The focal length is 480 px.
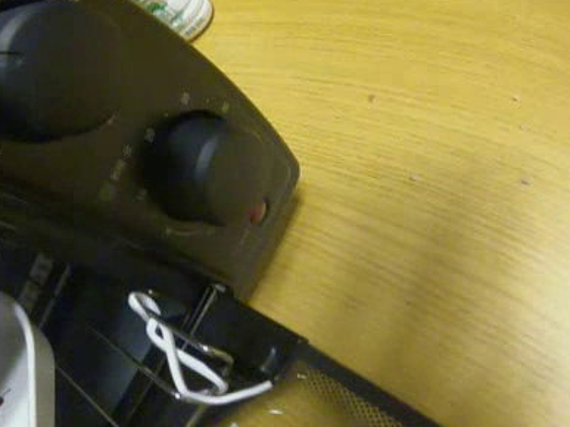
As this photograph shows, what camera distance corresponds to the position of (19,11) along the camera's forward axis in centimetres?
8.6

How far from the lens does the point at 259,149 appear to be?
0.157 meters

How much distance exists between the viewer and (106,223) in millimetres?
125

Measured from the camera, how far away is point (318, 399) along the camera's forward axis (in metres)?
0.184

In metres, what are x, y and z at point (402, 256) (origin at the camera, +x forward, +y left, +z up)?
(0.201, -0.051, -0.017)

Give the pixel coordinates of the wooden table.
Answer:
(483, 192)

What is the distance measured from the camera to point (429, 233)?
0.200m

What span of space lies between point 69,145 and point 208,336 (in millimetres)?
90

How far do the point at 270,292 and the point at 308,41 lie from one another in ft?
0.533

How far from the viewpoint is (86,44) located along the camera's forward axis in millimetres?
100

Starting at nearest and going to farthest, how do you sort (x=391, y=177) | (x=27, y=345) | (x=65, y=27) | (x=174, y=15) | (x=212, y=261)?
1. (x=65, y=27)
2. (x=27, y=345)
3. (x=212, y=261)
4. (x=391, y=177)
5. (x=174, y=15)

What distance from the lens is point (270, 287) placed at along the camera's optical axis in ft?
0.722

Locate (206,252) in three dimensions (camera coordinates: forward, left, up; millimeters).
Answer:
(168, 28, -16)

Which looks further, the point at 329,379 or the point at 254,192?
the point at 329,379

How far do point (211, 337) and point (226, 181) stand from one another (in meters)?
0.062

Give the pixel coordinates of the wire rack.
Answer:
(115, 413)

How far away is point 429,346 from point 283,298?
2.81 inches

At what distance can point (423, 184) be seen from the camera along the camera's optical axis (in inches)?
8.24

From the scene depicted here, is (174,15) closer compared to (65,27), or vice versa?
(65,27)
